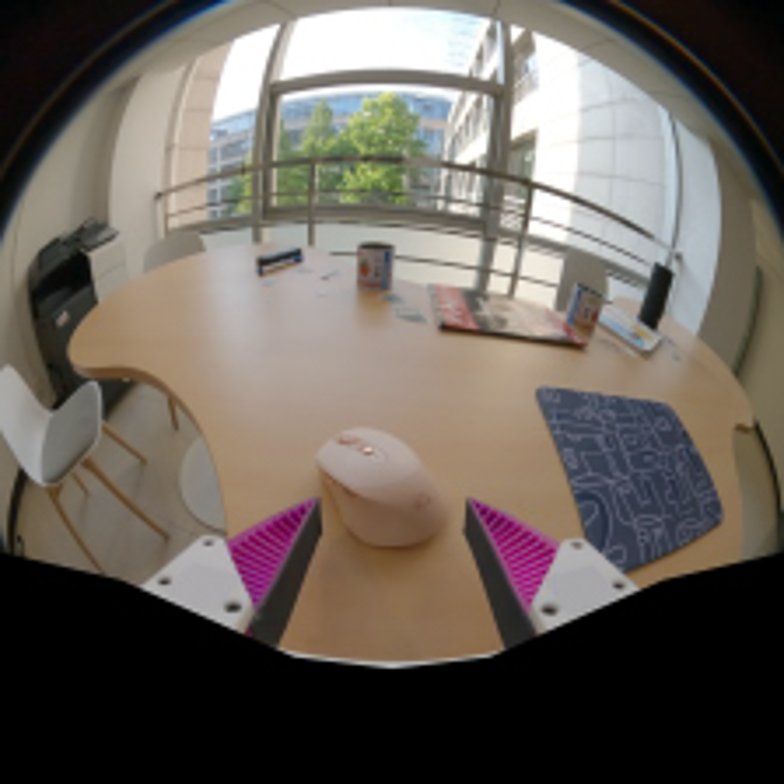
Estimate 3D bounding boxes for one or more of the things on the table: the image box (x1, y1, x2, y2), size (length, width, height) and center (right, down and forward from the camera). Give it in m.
- beige computer mouse: [315, 427, 448, 546], [0.096, 0.062, 0.042], [-0.011, 0.069, 0.212] m

